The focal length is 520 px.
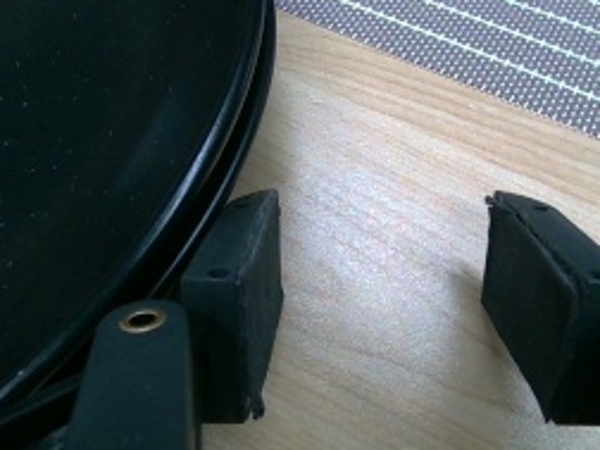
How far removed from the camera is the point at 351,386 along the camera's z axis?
0.101m

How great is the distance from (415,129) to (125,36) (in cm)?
7.2

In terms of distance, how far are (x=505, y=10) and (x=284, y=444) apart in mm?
133

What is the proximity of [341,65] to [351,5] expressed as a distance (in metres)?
0.025

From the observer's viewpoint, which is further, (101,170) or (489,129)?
(489,129)

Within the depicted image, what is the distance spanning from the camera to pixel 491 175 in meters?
0.122

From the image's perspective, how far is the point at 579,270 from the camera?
6.6cm

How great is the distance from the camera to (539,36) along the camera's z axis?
142mm

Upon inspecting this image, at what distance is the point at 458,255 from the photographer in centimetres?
11.2

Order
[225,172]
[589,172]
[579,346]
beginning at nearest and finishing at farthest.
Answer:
1. [579,346]
2. [225,172]
3. [589,172]

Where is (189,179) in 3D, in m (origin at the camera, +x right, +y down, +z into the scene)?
(-0.018, -0.007, 0.086)

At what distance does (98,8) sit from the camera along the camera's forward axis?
125mm

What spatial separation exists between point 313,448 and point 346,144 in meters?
0.070

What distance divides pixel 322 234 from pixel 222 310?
51mm

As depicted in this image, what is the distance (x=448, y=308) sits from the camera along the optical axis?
10.7cm

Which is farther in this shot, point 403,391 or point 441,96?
point 441,96

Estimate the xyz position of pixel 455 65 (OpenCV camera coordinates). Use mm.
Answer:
(43, -44, 139)

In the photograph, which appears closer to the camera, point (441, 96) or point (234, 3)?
point (234, 3)

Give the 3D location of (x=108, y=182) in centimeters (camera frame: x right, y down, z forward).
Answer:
(-3.6, -0.8, 10.0)

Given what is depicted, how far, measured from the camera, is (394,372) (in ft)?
0.334

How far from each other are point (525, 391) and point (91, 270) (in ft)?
0.269

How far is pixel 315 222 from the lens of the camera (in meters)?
0.119

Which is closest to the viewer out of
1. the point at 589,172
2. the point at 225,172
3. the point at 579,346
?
the point at 579,346
